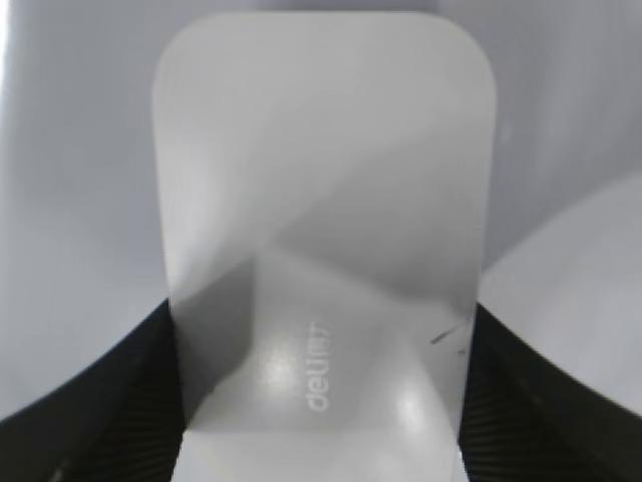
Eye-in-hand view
camera-nearest of the eraser at (323, 242) and the point at (579, 155) ... The eraser at (323, 242).
the point at (289, 390) range from camera ... 102 mm.
distant one of the point at (401, 177), the point at (541, 187) ... The point at (541, 187).
viewer distance to the point at (281, 320) ... 98 mm.
